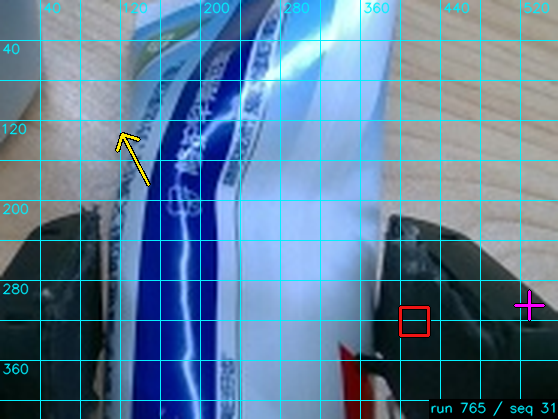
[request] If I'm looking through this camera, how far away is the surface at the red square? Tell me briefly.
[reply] Looks like 90 mm.
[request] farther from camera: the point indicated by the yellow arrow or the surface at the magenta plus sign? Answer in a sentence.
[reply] The point indicated by the yellow arrow sits farther back.
